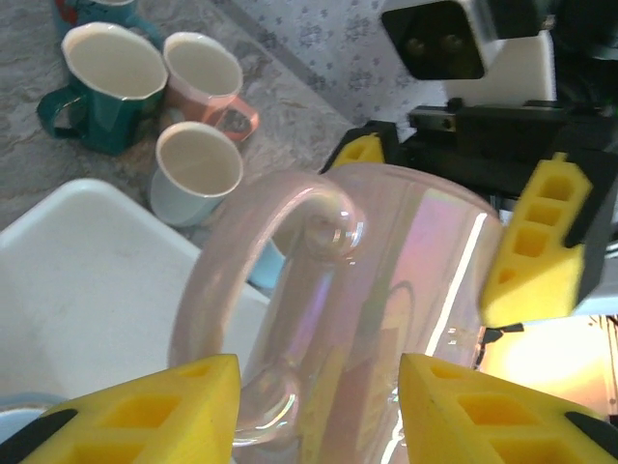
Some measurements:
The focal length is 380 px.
Input: Along the camera's viewing axis, how much farther is the spot at pixel (361, 391) than the spot at pixel (89, 401)? (in cm) Digits only.
Output: 5.1
Input: Next: the spot at pixel (316, 264) or the spot at pixel (0, 157), which is closer to the camera?
Output: spot at pixel (316, 264)
Input: How far do you reckon the spot at pixel (316, 264) is from the spot at pixel (89, 401)? (in cm) Digits only.
Output: 7.7
Input: What's the depth to the spot at pixel (338, 449)? (in cm) Digits only.
Output: 11.5
Input: 16 cm — is the spot at pixel (191, 244) closer than that to the camera?
Output: nope
Input: how far apart the spot at pixel (338, 449) and the spot at pixel (191, 244)
(in cm) Digits only.
Output: 32.9
